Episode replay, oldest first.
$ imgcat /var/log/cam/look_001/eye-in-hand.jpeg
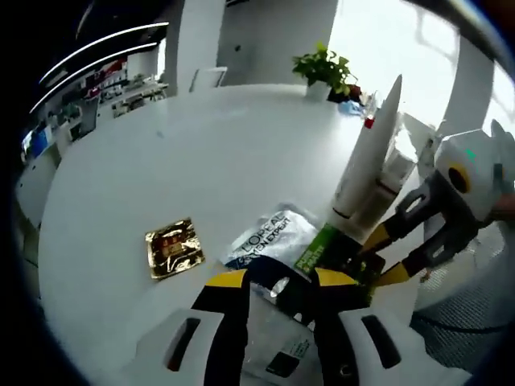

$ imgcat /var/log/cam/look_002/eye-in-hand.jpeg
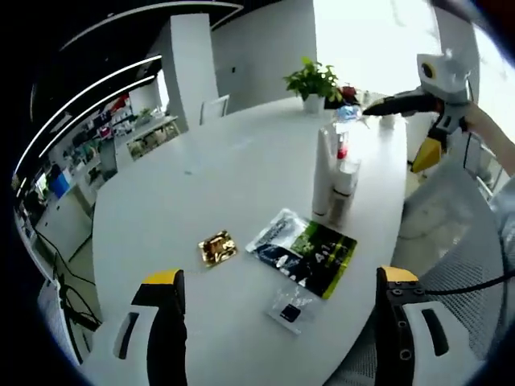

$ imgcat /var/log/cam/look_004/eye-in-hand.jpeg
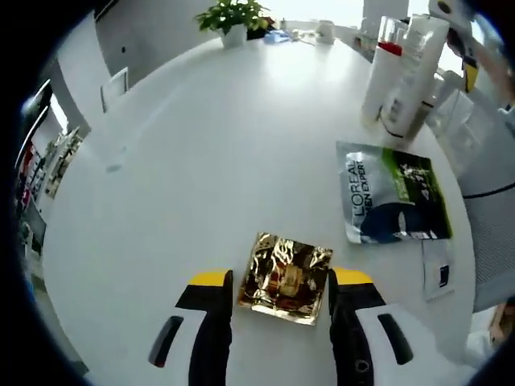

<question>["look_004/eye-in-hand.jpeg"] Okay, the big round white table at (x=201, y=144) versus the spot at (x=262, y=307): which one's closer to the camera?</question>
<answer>the spot at (x=262, y=307)</answer>
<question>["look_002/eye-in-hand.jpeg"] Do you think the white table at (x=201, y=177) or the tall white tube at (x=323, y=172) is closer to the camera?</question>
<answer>the tall white tube</answer>
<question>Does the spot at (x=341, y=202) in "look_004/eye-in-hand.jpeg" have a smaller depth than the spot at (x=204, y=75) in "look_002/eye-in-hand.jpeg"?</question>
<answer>yes</answer>
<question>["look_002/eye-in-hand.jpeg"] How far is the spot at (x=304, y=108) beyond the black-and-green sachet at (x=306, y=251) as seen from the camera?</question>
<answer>27.8 inches</answer>
